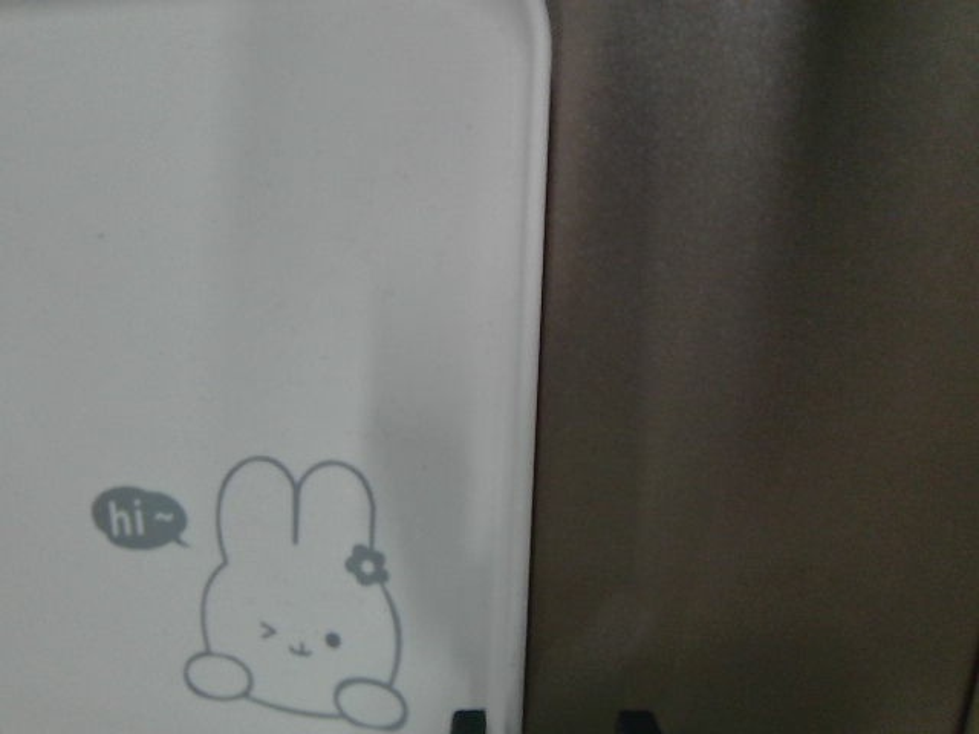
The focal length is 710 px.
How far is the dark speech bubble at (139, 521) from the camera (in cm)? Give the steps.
Physical size ≈ 1.5 cm
Opposite edges: (139, 488), (139, 548)
Apparent size = 548 − 488 = 60 px
Distance from the camera = focal length × physical size / apparent size = 710 × 1.5 / 60 = 17.8 cm
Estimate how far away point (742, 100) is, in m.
0.14
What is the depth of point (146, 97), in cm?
17.8
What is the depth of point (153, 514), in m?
0.18
